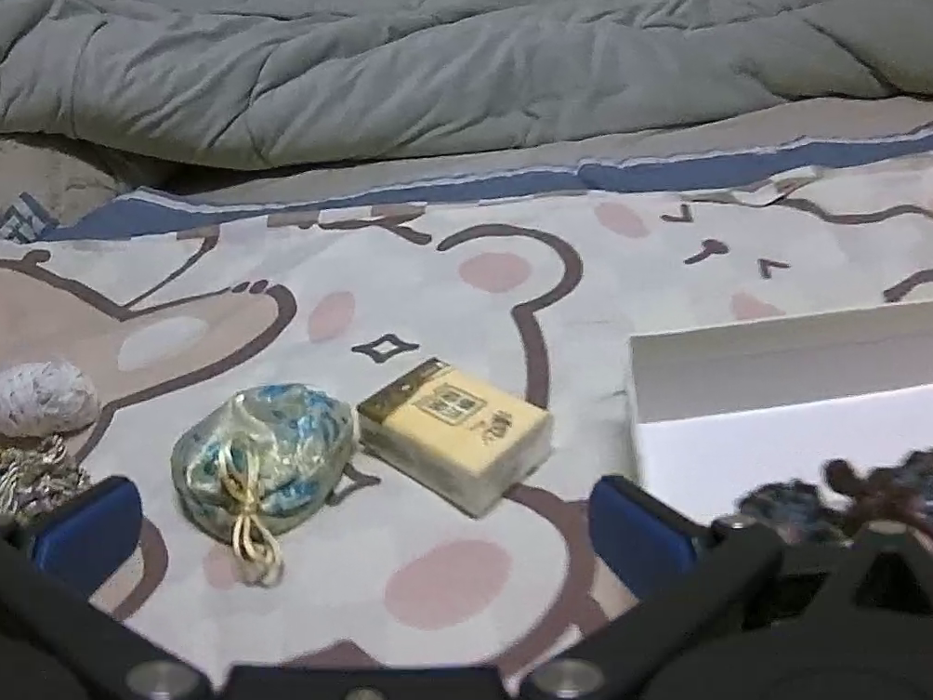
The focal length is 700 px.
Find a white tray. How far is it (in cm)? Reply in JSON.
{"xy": [849, 350], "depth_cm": 26.1}
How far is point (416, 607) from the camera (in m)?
0.240
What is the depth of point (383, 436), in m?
0.303
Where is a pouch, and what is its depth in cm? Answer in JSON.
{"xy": [264, 470], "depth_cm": 28.5}
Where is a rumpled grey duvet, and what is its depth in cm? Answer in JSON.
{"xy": [496, 38], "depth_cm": 64.9}
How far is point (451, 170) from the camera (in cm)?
62.2
